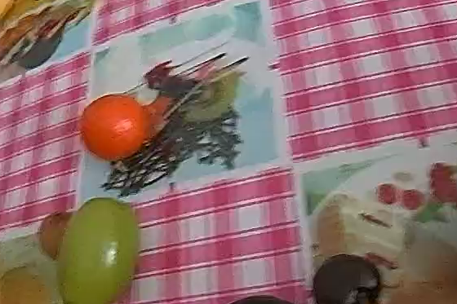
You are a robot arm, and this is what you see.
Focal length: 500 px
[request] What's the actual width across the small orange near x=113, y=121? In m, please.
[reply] Approximately 0.035 m.
